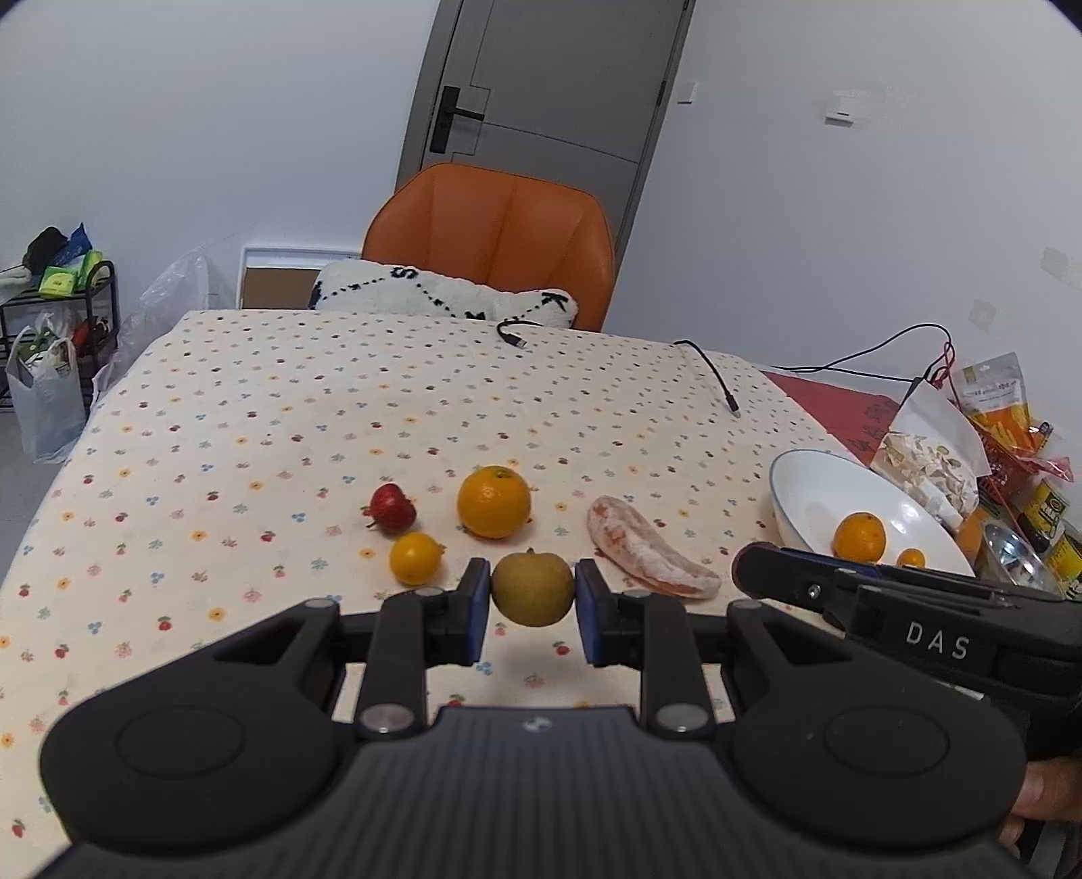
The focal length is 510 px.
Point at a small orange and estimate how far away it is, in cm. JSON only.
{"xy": [862, 535], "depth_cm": 29.5}
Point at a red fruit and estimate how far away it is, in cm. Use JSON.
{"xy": [392, 511], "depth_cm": 24.1}
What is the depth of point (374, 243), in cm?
85.1
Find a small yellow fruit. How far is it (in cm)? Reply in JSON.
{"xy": [414, 556], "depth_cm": 21.9}
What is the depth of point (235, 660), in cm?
7.2
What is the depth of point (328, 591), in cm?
21.0
